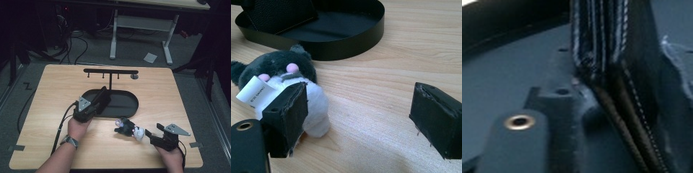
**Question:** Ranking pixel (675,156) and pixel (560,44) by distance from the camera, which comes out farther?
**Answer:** pixel (560,44)

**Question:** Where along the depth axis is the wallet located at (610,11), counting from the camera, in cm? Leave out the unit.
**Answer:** 7.3

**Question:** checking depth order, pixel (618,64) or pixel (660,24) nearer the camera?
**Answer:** pixel (618,64)

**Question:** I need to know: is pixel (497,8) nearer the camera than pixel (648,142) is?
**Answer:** nope

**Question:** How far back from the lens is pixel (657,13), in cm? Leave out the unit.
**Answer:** 23.1

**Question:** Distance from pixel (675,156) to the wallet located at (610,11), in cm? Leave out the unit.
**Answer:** 4.4

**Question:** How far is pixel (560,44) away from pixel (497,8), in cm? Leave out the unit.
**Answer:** 4.4

